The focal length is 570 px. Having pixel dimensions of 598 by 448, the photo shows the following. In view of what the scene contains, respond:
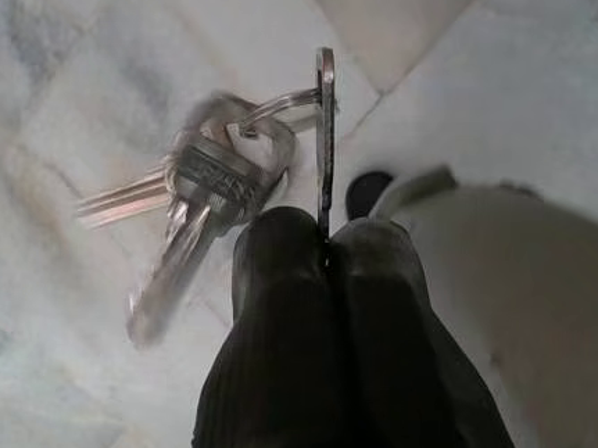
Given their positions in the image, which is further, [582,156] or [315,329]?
[582,156]

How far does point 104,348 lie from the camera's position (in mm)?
692

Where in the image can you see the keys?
[197,194]

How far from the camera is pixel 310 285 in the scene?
0.073 metres

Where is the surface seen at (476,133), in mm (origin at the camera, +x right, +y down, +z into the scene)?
(189, -96, 603)

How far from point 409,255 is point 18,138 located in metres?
0.654

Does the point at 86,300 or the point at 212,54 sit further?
the point at 86,300

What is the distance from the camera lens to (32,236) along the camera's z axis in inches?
26.03

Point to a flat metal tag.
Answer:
(325, 124)

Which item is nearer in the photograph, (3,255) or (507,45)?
(507,45)

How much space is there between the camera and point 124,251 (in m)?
0.661

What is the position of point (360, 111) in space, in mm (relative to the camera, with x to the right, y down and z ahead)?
(65, -119, 601)

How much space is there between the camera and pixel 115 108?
61.8 cm

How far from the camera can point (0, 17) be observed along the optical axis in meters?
0.605

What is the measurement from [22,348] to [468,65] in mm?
621

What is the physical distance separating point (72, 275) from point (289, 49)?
1.209 ft

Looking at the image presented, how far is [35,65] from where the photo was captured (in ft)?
2.016

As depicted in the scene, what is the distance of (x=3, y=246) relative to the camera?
66.4 centimetres

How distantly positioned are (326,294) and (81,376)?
2.327ft
